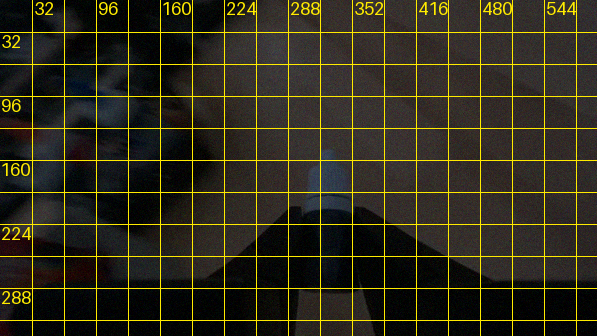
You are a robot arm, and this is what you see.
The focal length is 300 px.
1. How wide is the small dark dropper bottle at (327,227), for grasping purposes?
0.016 m
